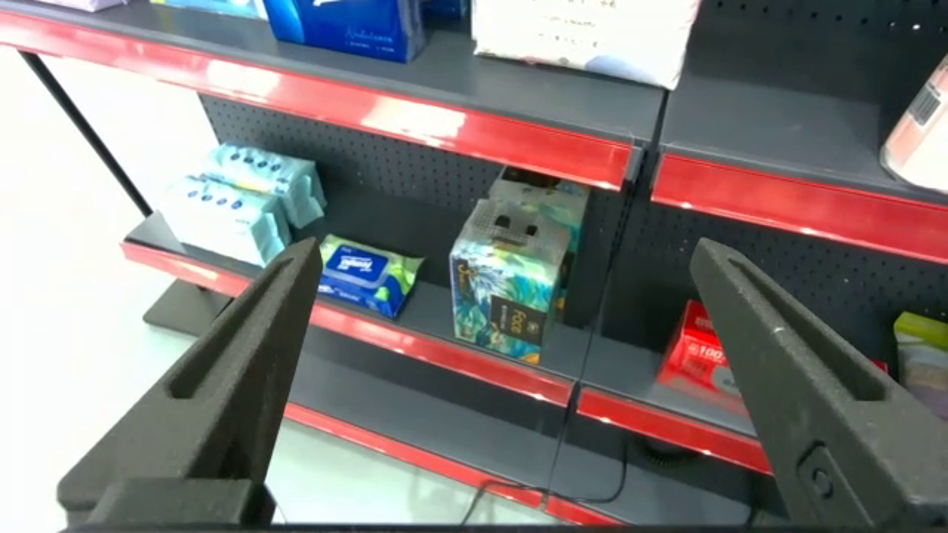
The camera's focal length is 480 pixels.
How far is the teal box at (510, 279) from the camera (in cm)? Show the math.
True size ≈ 13.3 cm
Endpoints: (451, 260), (554, 293)
Size in pixels = √((554 − 451)² + (293 − 260)²) = 108 px
Distance from the camera = focal length × true size / size in pixels = 480 × 13.3 / 108 = 59.1 cm
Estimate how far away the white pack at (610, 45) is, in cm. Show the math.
True size ≈ 19.4 cm
Endpoints: (477, 45), (686, 45)
Size in pixels = 686 − 477 = 209 px
Distance from the camera = focal length × true size / size in pixels = 480 × 19.4 / 209 = 44.6 cm
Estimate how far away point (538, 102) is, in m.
0.432
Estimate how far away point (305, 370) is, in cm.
109.2
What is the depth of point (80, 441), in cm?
114.9
